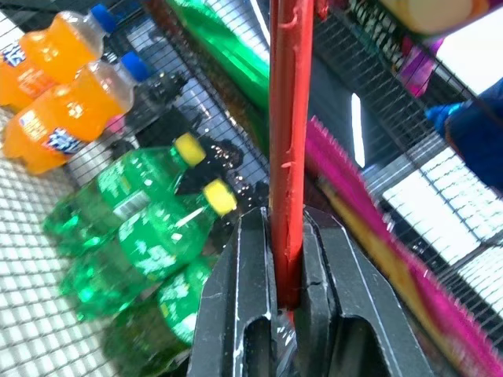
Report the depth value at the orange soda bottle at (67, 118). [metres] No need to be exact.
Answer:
About 0.29 metres from the camera.
